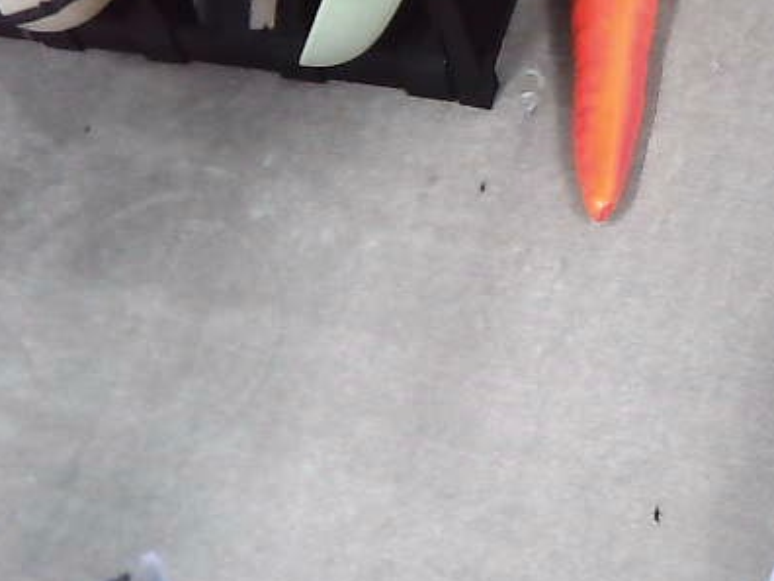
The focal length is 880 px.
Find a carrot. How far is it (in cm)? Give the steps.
Position in the image: (610, 71)
Opposite edges: (573, 87), (647, 87)
Apparent span = 647 − 573 = 74 px
True span ≈ 3.1 cm
Depth = focal length × true span / apparent span = 880 × 3.1 / 74 = 36.9 cm
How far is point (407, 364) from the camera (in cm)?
37.4
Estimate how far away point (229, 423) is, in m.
0.383
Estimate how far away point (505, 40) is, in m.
0.410
